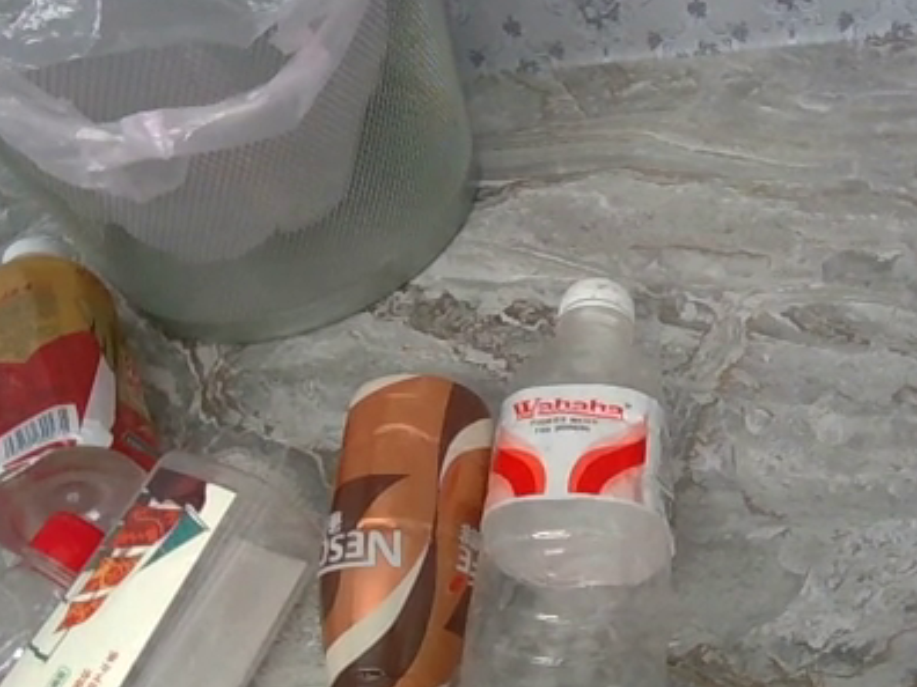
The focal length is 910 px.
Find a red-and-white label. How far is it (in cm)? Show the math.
Location: (573, 440)
Endpoints: (495, 447), (660, 451)
Apparent size = √((660 − 495)² + (451 − 447)²) = 165 px
Actual size ≈ 5.7 cm
Distance from the camera = focal length × actual size / apparent size = 910 × 5.7 / 165 = 31.4 cm
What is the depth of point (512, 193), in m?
0.491
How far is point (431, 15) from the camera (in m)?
0.431
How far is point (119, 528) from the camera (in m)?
0.307
